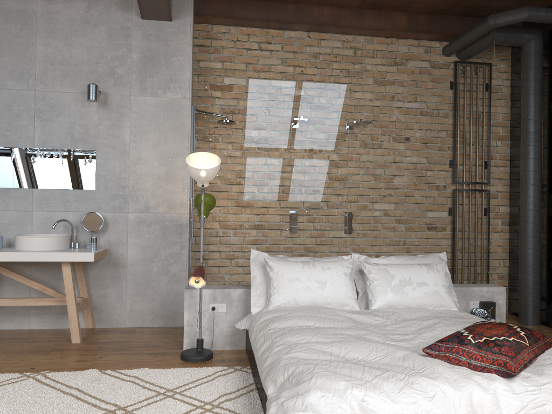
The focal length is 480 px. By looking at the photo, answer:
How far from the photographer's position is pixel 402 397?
202 centimetres

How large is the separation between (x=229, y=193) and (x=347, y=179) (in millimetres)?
1056

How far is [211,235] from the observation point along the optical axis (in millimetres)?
4093

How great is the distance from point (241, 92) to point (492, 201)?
2.53 meters

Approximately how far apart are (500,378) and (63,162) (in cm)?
401

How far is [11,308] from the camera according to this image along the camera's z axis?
444cm

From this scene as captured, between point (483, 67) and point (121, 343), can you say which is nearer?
point (121, 343)

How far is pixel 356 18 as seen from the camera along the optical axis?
4304mm

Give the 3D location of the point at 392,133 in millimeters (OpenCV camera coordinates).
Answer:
(1055, -668, 4340)

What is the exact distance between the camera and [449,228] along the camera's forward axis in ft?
14.5

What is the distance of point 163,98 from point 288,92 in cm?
129

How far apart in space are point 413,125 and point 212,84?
6.06ft

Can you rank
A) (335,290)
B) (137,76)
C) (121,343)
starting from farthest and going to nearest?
(137,76), (121,343), (335,290)

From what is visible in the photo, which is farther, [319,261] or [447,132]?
[447,132]

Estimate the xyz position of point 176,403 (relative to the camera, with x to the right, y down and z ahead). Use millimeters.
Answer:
(-579, 1137, 2767)

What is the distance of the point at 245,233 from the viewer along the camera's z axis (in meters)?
4.13

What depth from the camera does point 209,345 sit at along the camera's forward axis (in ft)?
12.7

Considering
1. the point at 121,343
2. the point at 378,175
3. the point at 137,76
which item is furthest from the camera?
the point at 137,76

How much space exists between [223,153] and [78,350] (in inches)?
78.1

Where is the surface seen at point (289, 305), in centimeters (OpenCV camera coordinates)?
(10, 73, 355)

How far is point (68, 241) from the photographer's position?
14.0ft

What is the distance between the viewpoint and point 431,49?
14.4 ft

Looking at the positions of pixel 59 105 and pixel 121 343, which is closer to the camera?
pixel 121 343
